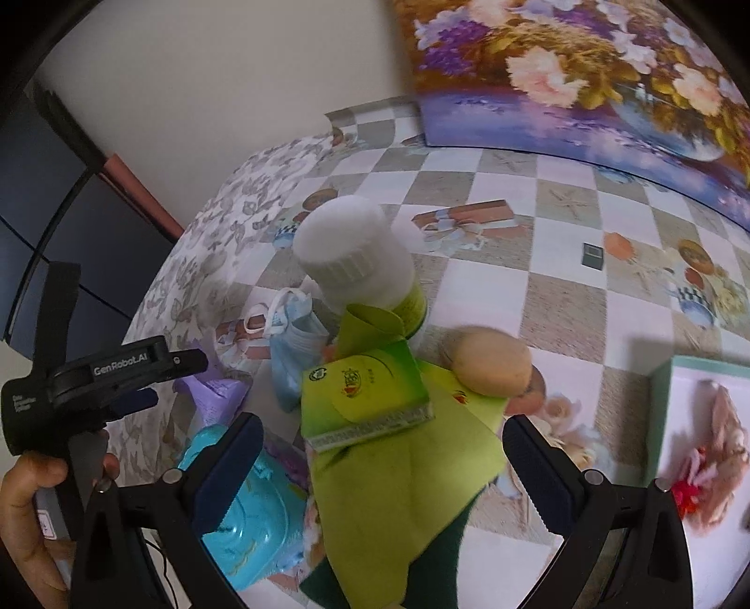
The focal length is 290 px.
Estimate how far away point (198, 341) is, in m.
0.296
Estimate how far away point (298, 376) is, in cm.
18.9
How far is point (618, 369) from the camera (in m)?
0.142
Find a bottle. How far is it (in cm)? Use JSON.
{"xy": [361, 262], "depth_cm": 12.7}
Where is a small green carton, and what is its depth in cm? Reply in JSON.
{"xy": [366, 393], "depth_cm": 13.4}
